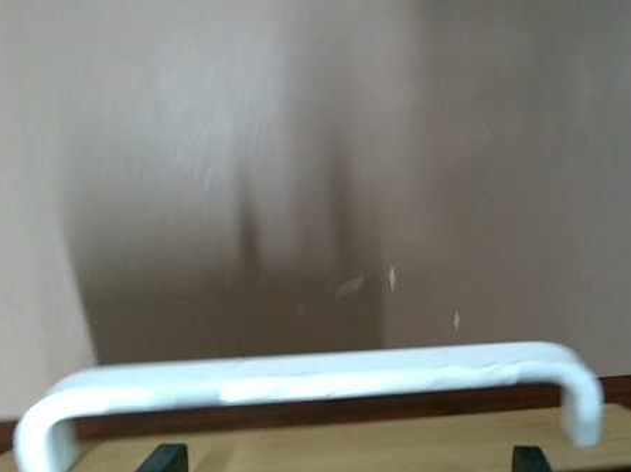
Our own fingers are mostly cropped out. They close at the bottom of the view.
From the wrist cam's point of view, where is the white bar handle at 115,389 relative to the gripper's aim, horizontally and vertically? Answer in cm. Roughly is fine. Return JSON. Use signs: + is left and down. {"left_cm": 6, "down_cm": -3}
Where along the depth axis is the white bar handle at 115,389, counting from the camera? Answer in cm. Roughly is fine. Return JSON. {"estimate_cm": 15}
